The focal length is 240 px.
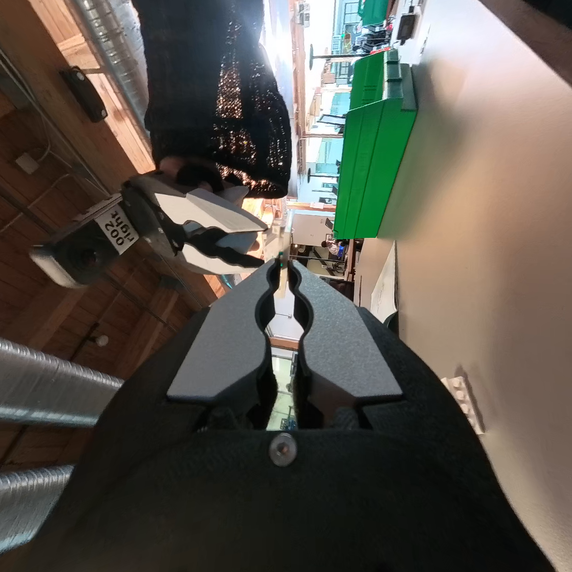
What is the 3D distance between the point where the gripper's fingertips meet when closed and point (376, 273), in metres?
0.403

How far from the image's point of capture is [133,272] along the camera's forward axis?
3.176m

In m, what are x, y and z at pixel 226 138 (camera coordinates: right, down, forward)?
(-0.058, -0.143, 0.231)

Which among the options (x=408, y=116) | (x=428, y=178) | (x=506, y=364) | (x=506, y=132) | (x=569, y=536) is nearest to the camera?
(x=569, y=536)

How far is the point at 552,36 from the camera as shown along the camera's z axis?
128mm

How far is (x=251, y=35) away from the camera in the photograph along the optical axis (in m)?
0.208

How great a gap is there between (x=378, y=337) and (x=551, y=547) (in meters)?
0.100

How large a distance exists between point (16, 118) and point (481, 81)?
120.95 inches

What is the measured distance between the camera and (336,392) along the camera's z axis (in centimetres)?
6.6

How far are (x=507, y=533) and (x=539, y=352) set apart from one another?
0.302 feet

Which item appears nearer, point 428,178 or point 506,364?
point 506,364

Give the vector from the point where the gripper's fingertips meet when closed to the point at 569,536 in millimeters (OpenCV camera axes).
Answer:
(96, 100, -71)

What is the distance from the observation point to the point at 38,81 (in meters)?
1.627

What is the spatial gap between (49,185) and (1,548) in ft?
8.819

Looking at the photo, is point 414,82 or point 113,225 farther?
point 414,82

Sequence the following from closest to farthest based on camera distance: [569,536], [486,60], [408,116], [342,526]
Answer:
1. [342,526]
2. [569,536]
3. [486,60]
4. [408,116]

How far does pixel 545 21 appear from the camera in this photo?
138 mm

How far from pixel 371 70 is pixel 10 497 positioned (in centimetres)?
289.0

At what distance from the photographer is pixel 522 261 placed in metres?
0.118

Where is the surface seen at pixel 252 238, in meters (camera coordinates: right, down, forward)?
(-0.033, -0.046, 0.233)

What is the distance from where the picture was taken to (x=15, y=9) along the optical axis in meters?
1.426

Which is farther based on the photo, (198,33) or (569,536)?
(198,33)

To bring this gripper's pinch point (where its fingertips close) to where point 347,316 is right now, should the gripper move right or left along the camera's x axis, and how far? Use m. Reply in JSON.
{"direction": "right", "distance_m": 0.023}

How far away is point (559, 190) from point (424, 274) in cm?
14.5

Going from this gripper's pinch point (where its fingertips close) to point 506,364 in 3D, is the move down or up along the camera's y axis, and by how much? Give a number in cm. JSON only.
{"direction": "down", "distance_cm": 5.4}

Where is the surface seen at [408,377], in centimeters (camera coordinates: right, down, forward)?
(3.5, 2.7, 6.9)

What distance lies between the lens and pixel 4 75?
62.58 inches
